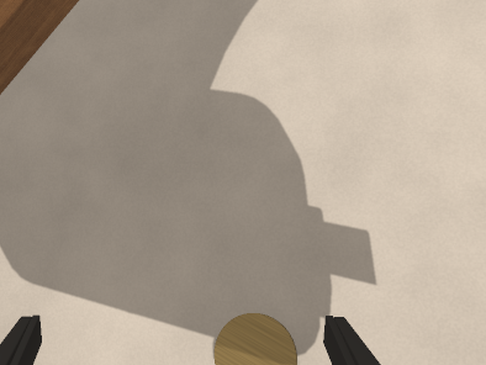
**How far away from the fingertips is the coin located at (255, 356)?**
27mm

**how far left-right is the spot at (396, 28) relative to the hand**
Right 69mm

**Please report the left/right offset of the spot at (89, 17) from the gripper.**
Left 37mm

**The spot at (396, 28): how far in front of the fingers, along the direction the hand points?**
51mm

**Please give the horizontal and the vertical move that line up the jaws with the spot at (363, 52).**
Right 59mm and up 71mm

**Is the spot at (363, 52) beyond where the jaws end up after a 70mm advance along their pointing direction? Yes or no?**
No

**Please report the up or down distance, in the wrist camera image, between the gripper's pointing line and the spot at (396, 28).**
Up 78mm

